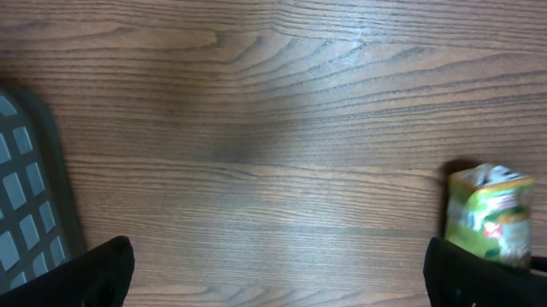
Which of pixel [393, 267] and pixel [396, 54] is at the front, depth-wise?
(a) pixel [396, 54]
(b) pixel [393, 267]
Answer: (a) pixel [396, 54]
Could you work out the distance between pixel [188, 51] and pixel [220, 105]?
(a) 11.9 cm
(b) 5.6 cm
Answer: (b) 5.6 cm
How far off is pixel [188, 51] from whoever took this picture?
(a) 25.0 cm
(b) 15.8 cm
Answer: (a) 25.0 cm
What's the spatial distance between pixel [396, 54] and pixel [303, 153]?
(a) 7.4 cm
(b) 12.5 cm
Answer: (b) 12.5 cm
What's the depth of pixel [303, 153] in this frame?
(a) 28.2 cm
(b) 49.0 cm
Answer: (a) 28.2 cm
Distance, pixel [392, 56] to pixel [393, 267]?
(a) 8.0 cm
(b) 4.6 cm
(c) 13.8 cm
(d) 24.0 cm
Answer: (d) 24.0 cm
